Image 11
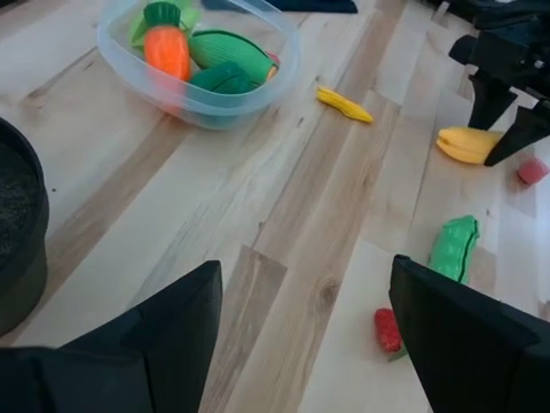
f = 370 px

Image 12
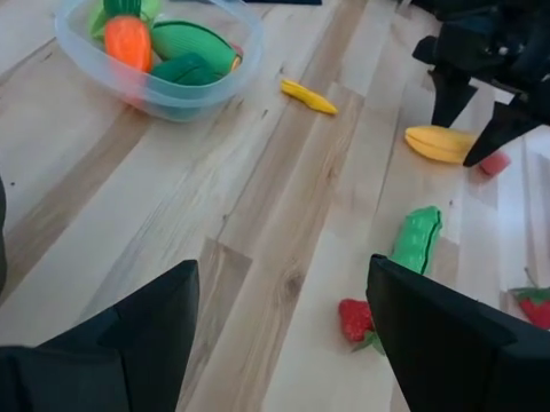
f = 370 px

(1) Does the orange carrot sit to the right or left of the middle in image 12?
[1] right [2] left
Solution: 2
